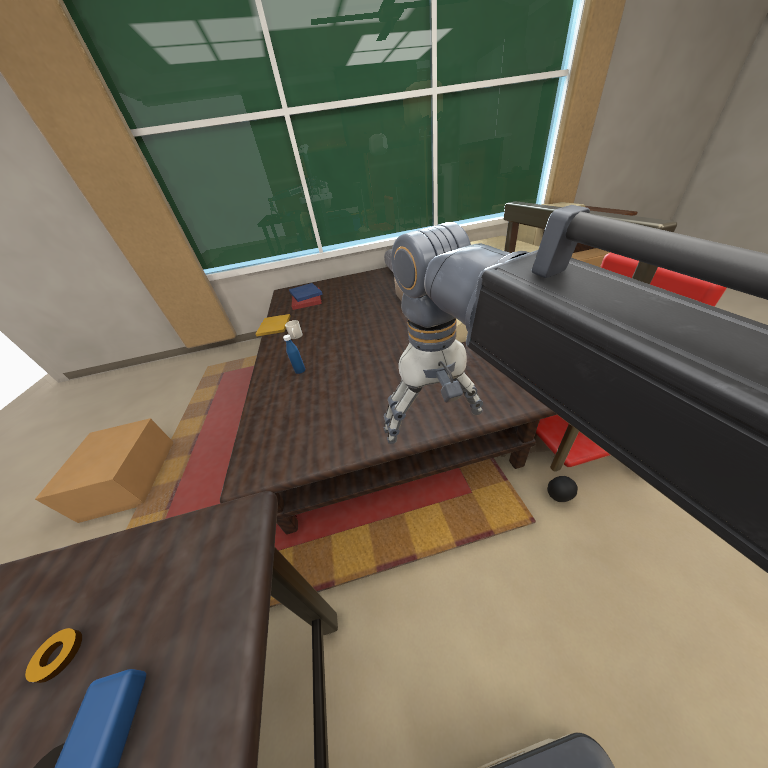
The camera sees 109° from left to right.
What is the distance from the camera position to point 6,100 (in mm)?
1727

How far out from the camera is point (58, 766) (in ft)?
1.017

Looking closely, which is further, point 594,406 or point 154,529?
point 154,529

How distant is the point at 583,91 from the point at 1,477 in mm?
5258

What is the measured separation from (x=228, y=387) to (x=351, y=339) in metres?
1.273

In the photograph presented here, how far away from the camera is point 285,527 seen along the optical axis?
4.100ft

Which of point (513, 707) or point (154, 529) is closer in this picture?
point (154, 529)

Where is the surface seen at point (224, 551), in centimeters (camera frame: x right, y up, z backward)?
(-29.6, -31.1, -50.9)

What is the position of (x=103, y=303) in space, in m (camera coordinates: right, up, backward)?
(-2.543, 0.730, -2.485)

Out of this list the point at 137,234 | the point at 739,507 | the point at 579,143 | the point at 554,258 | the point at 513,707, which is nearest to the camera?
the point at 739,507

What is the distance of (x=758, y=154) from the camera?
2560 mm

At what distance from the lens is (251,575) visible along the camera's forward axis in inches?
18.59

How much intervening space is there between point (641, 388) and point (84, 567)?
865mm

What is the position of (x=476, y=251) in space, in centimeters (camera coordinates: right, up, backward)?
(7.6, 10.9, -22.5)

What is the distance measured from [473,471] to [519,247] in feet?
7.212

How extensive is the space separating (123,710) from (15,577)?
41.3cm

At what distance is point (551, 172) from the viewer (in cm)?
264.9

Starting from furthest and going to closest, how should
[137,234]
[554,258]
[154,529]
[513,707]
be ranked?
[137,234], [513,707], [154,529], [554,258]

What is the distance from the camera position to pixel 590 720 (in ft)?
2.600

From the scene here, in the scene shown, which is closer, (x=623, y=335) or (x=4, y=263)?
(x=623, y=335)

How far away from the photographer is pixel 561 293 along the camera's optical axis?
167mm

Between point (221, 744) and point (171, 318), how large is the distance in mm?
3076

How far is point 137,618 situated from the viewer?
44.5 centimetres
